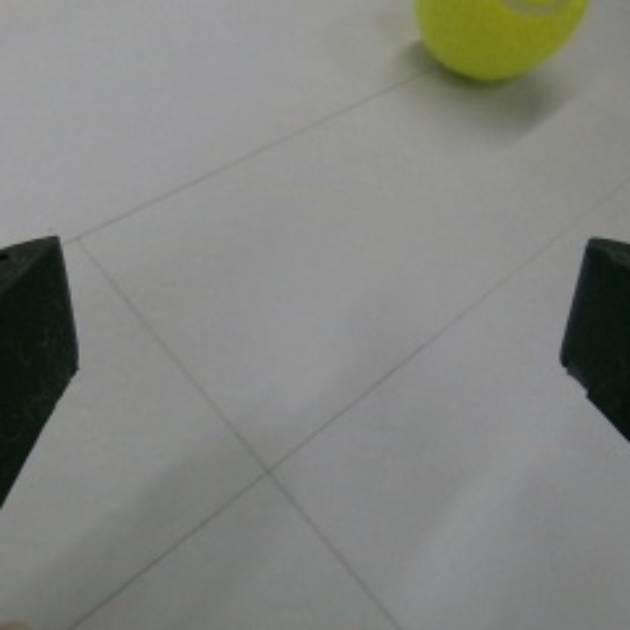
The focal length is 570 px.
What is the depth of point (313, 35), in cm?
25.3
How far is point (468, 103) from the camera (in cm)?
23.5
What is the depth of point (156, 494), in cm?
13.4
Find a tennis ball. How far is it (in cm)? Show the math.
Pixel: (489, 38)
Edges: (423, 40), (565, 40)
Size in pixels = 565 - 423 = 142 px
Real size ≈ 5.3 cm
Depth = focal length × real size / size in pixels = 570 × 5.3 / 142 = 21.3 cm
